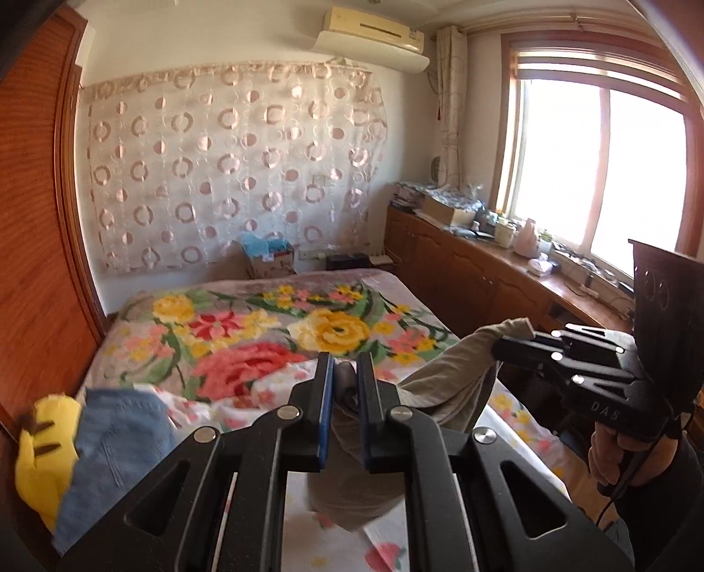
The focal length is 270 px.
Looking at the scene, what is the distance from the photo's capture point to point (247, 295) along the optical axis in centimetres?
121.8

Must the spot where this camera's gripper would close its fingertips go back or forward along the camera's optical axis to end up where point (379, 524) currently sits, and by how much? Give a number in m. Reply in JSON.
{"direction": "forward", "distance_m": 0.130}

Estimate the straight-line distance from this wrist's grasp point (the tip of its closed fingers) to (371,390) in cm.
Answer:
4.4

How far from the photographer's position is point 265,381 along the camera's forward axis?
2.570 feet

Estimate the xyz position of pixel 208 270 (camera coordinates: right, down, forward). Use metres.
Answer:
(-1.003, -0.191, 1.813)

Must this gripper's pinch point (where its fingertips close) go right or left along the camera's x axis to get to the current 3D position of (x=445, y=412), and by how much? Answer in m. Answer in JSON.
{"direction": "right", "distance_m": 0.053}

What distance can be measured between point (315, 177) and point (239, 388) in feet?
5.112

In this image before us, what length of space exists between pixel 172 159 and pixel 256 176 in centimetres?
61.3

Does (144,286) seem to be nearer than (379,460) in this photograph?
No

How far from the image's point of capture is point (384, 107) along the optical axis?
1707 mm

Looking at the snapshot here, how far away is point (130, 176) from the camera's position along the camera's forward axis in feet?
4.099

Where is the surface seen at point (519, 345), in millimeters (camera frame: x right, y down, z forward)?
(111, 31, 146)

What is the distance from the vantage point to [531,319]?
3.789 ft

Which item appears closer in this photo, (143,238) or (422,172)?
(143,238)

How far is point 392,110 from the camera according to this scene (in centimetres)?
174.3

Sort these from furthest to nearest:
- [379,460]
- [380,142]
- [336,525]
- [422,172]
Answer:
1. [422,172]
2. [380,142]
3. [336,525]
4. [379,460]

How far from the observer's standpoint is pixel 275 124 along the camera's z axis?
1515mm

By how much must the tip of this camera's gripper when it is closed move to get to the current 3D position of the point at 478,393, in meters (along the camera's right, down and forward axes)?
(0.078, 0.021, 0.007)

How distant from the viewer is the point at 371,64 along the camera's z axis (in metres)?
1.482

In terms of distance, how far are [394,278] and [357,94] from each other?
139.3 cm

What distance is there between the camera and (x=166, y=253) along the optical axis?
1.621m

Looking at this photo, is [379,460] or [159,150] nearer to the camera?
[379,460]

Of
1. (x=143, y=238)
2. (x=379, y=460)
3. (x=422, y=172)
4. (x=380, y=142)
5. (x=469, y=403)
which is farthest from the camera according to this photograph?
(x=422, y=172)

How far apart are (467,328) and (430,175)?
1.373 m

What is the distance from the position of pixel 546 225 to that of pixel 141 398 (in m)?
2.027

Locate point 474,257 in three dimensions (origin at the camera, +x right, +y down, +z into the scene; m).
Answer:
(0.765, -0.234, 1.463)

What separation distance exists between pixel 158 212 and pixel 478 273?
2.095 meters
